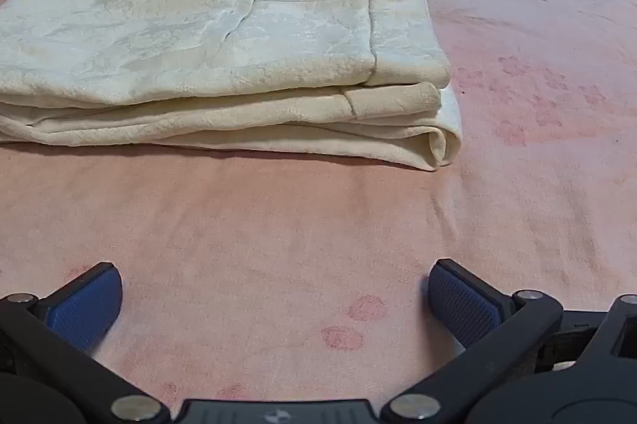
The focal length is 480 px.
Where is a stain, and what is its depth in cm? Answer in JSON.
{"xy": [340, 337], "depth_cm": 12.6}
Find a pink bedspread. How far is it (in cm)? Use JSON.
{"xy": [626, 100], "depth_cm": 22.1}
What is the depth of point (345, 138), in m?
0.183
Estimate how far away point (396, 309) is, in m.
0.133
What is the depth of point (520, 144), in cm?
19.4
